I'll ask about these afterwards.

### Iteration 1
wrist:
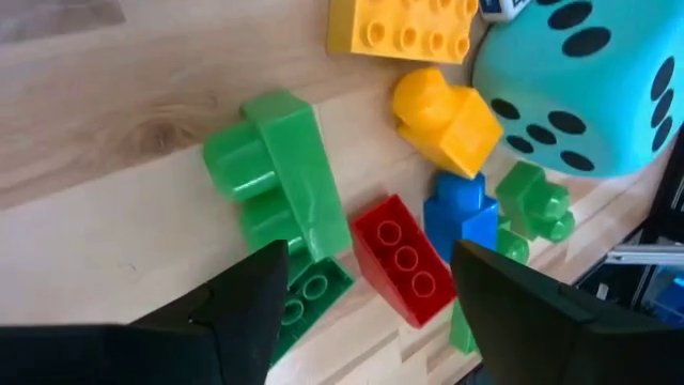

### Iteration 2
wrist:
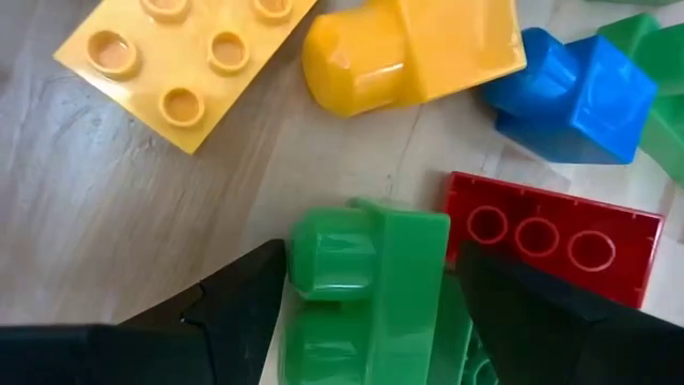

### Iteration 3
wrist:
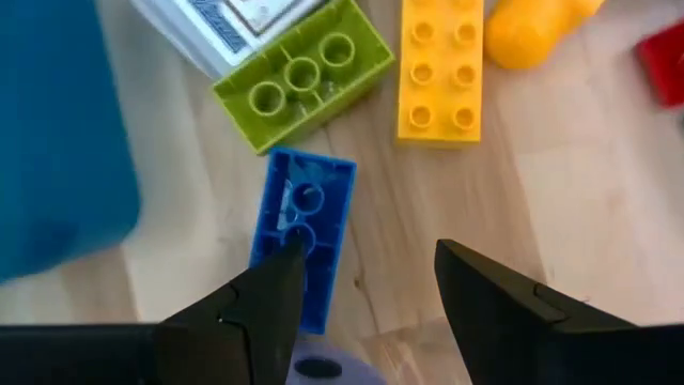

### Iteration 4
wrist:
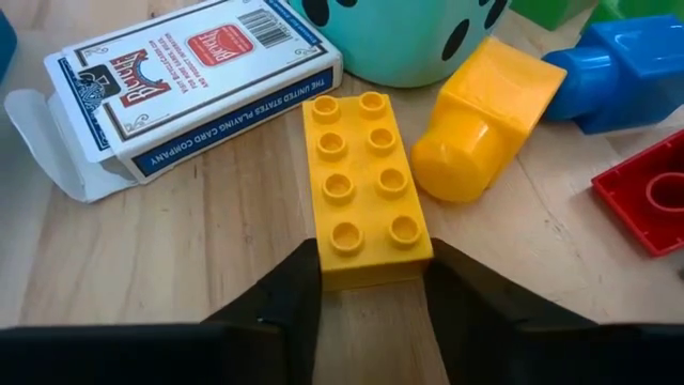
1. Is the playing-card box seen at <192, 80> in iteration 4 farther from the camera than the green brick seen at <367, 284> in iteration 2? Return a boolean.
true
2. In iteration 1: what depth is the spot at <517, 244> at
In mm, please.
233
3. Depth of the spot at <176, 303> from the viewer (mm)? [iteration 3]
148
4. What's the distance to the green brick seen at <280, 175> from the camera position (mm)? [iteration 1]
121
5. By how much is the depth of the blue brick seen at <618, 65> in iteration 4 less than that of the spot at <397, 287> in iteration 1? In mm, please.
56
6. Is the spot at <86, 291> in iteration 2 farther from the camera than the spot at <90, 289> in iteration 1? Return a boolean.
false
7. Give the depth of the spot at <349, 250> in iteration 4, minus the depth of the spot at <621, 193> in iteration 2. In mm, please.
-83
